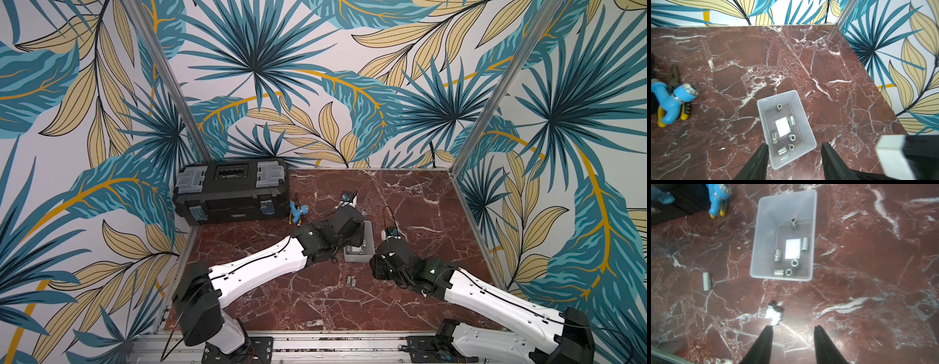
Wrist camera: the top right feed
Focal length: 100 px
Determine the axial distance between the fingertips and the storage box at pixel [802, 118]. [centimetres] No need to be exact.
Along the tool axis, the storage box at pixel [802, 118] sits beyond the tool tip by 15 centimeters.

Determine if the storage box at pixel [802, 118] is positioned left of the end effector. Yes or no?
no

